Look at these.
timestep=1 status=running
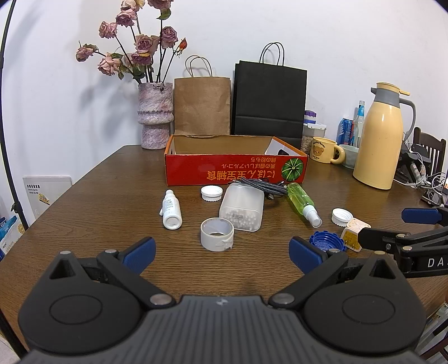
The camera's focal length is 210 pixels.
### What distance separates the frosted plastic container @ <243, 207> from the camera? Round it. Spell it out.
Twelve inches.

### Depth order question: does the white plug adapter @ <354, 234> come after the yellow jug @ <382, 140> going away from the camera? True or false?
False.

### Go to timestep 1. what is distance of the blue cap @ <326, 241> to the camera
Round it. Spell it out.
Eleven inches.

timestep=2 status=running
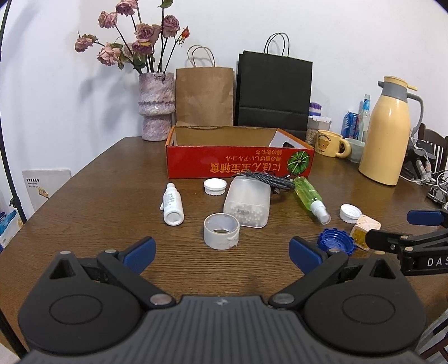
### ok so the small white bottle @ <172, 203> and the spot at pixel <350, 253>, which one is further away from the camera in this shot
The small white bottle @ <172, 203>.

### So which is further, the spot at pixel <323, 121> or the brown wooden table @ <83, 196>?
The spot at pixel <323, 121>.

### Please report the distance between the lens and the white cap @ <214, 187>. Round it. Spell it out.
Fourteen inches.

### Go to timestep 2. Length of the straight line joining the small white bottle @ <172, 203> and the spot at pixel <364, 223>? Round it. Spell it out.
Eleven inches.

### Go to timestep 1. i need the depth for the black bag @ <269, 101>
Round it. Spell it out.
Twenty-six inches.

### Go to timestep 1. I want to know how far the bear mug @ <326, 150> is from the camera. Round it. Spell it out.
Twenty-six inches.

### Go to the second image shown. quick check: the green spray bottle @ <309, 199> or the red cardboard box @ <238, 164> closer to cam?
The green spray bottle.

